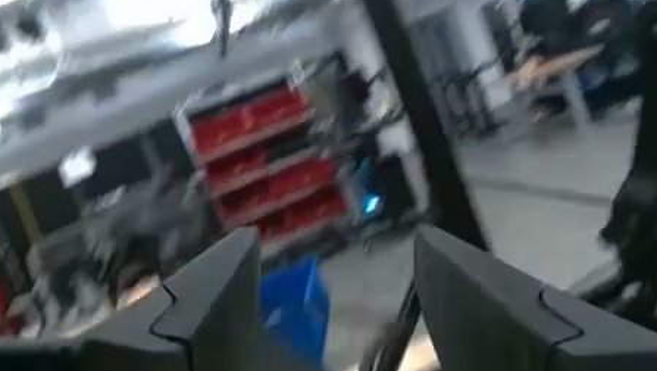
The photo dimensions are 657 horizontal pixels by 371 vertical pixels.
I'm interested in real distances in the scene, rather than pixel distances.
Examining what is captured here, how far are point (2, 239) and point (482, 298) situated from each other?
4672 mm

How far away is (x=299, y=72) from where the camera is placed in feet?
14.333

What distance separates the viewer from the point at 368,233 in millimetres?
4243

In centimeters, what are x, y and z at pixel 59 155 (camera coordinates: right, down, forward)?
(-245.5, -27.5, 416.4)

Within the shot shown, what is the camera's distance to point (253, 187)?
423.3cm

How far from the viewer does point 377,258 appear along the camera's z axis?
3.629 metres

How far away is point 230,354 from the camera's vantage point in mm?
81

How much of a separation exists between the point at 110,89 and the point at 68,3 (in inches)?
32.19

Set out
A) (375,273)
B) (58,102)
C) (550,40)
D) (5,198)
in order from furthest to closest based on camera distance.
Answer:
(550,40) > (58,102) > (5,198) > (375,273)

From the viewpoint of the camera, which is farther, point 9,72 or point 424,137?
point 9,72

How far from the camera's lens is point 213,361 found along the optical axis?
0.071m

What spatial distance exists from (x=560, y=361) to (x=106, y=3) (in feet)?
15.768

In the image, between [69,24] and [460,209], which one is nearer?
[460,209]

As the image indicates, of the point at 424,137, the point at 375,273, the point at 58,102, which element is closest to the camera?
the point at 424,137

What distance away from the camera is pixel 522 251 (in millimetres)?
2942

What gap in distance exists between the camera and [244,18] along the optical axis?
14.392 ft

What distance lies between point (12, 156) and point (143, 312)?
4934 mm

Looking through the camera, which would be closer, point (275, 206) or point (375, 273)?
point (375, 273)

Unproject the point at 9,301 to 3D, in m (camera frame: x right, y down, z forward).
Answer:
(-2.395, 0.868, 3.424)

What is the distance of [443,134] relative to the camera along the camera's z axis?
586mm

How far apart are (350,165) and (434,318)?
13.534 ft

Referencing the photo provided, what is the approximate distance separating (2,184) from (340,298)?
10.310 feet

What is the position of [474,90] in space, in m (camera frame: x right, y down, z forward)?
(1.615, -1.063, 5.388)
